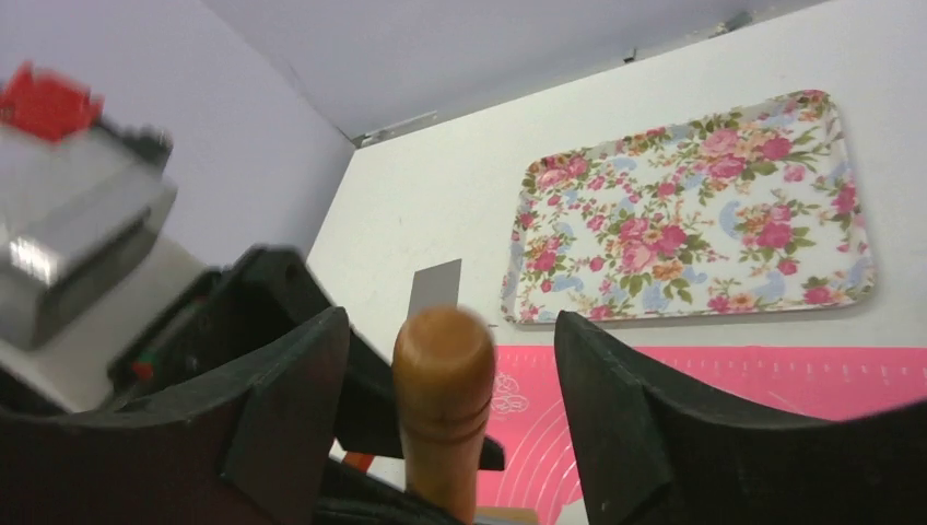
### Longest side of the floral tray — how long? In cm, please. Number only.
29.8

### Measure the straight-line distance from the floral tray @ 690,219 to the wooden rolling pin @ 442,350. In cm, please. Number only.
37.5

